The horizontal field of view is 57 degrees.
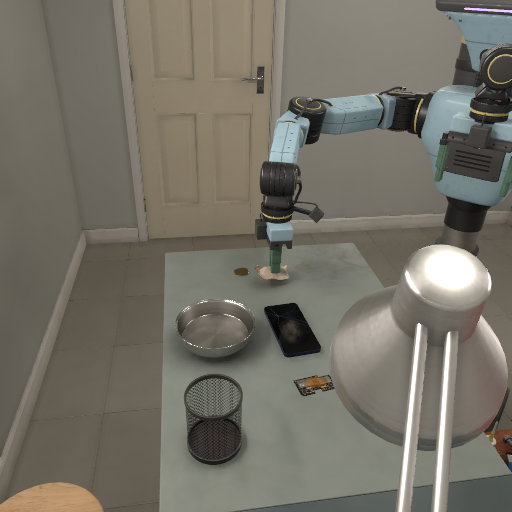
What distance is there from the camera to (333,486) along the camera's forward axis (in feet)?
2.129

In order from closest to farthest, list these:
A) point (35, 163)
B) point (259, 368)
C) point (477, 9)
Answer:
point (259, 368), point (477, 9), point (35, 163)

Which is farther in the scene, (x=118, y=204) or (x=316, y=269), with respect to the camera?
(x=118, y=204)

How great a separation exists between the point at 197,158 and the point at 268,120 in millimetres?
489

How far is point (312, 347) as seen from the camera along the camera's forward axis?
88.3cm

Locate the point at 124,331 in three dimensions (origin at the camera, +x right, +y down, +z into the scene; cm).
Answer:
(-64.4, 37.0, 231.2)

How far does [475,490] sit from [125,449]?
4.567 feet

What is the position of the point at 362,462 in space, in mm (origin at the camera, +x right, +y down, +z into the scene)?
(154, 298, 683)

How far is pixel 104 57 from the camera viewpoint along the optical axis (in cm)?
254.1

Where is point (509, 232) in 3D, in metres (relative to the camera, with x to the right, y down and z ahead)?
(1.800, -0.167, 3.354)

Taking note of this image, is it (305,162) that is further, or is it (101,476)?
(305,162)

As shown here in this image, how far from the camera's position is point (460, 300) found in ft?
0.915

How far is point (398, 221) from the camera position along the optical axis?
3333mm

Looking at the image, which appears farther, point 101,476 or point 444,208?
point 444,208

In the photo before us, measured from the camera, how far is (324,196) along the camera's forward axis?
316.1 centimetres

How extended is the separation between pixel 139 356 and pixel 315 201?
1.602 meters

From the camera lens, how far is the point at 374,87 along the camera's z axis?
2.844m

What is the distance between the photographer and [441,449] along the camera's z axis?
0.863 feet

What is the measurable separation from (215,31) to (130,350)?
1741mm

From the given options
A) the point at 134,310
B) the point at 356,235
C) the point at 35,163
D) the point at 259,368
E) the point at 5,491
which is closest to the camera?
the point at 259,368

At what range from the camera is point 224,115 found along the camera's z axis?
2.806 metres

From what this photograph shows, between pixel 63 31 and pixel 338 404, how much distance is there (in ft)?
8.087

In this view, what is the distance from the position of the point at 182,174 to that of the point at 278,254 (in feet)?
6.683
